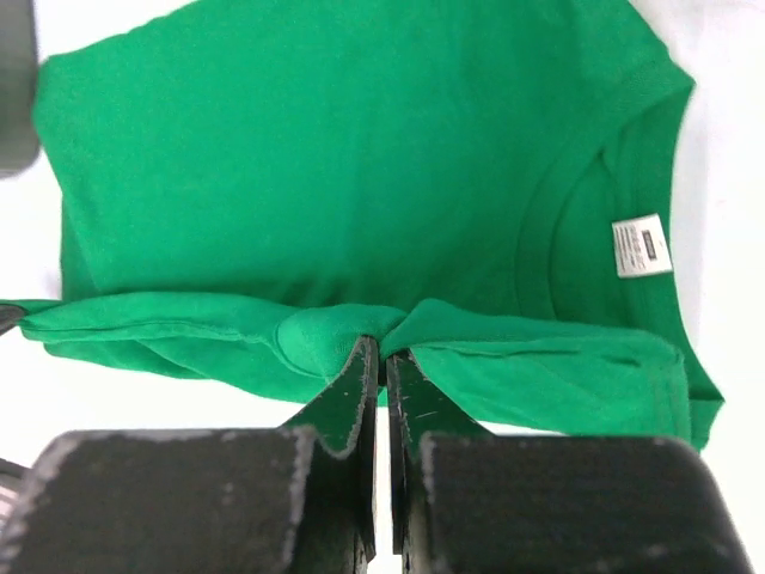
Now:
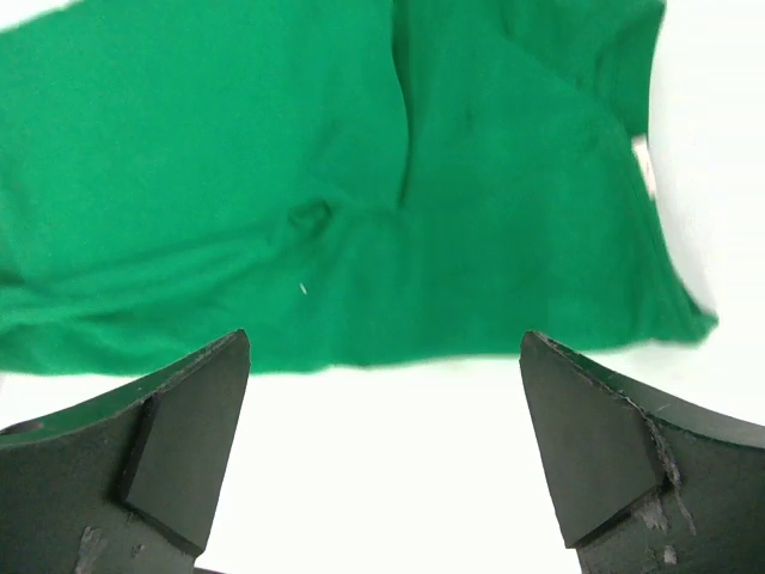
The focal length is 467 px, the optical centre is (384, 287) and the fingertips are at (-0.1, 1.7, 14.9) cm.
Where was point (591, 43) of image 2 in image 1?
[617, 112]
